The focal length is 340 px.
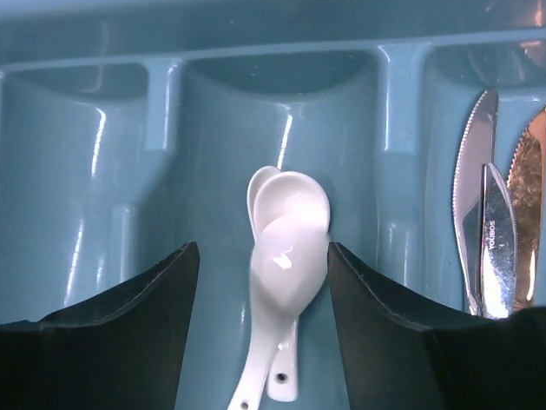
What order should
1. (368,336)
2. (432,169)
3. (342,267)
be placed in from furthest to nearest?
1. (432,169)
2. (342,267)
3. (368,336)

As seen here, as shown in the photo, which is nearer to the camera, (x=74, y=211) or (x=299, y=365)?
(x=299, y=365)

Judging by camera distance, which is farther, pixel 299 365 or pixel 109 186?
pixel 109 186

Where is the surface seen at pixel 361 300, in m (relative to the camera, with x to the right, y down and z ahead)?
(0.024, 0.025, 0.090)

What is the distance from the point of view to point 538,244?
0.173 metres

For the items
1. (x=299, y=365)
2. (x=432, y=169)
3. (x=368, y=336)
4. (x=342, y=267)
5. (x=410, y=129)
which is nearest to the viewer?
(x=368, y=336)

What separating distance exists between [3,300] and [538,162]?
0.324 metres

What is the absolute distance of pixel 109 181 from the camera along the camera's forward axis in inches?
9.33

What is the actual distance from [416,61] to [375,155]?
0.152ft

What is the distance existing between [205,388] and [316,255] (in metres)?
0.106

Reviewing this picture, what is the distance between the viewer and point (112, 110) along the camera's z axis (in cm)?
23.5

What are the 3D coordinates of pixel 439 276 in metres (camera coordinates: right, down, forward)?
(0.090, 0.039, 0.183)

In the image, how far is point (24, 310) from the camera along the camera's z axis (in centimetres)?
22.4

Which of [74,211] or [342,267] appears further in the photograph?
[74,211]

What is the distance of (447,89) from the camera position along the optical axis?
0.173m

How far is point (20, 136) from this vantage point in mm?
217

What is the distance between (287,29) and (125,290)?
0.428 feet

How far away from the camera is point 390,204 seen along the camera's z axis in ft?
0.437

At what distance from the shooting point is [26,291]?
224 millimetres

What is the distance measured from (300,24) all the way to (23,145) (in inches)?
7.52

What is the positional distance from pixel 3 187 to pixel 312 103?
0.197m

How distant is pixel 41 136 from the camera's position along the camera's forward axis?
22.6cm

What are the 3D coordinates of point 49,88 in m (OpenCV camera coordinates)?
(-0.147, -0.077, 0.223)
